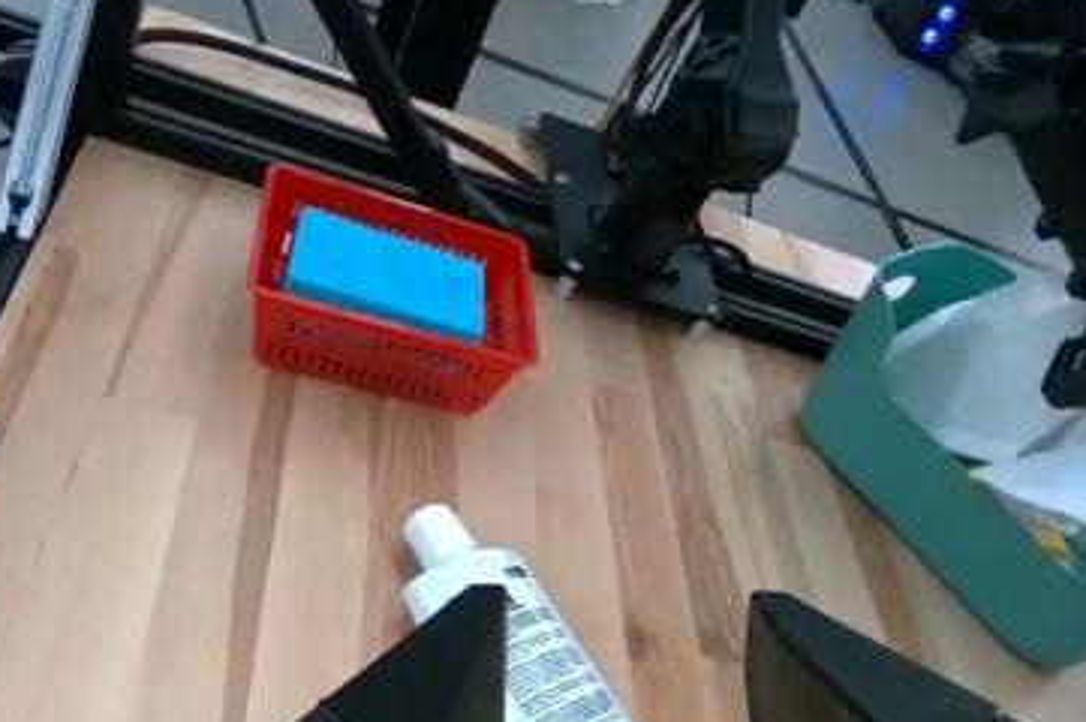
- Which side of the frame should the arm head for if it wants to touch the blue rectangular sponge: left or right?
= left
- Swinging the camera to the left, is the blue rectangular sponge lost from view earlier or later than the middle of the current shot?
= later
